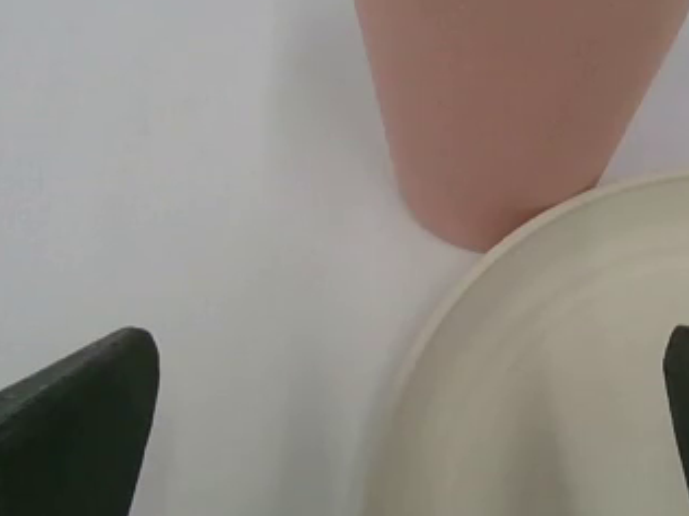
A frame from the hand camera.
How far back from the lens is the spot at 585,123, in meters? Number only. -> 0.192
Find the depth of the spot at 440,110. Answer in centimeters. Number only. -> 19.3
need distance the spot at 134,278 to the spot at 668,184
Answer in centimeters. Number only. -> 15.3
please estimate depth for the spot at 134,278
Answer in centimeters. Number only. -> 25.3
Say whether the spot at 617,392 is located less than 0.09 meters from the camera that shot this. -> No
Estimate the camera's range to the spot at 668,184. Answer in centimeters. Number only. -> 22.8
